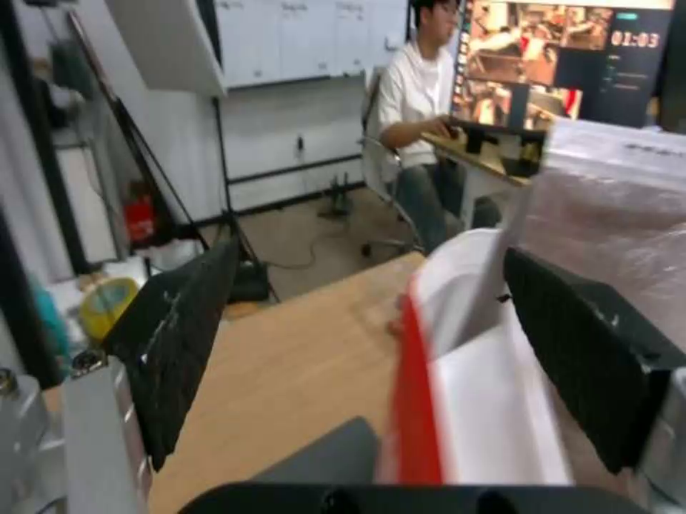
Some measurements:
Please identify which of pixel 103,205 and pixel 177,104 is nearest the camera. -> Pixel 103,205.
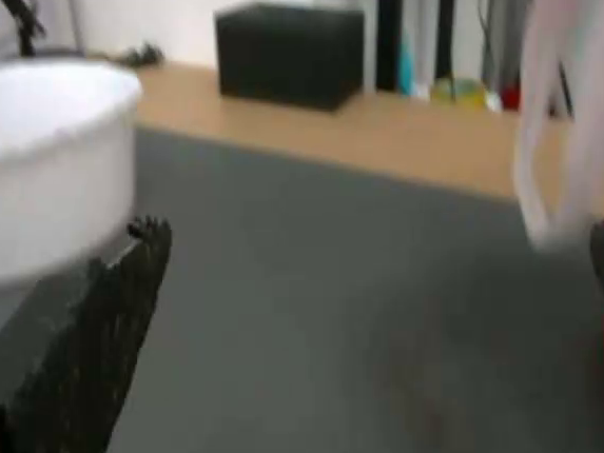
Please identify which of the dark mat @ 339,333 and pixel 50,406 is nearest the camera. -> Pixel 50,406.
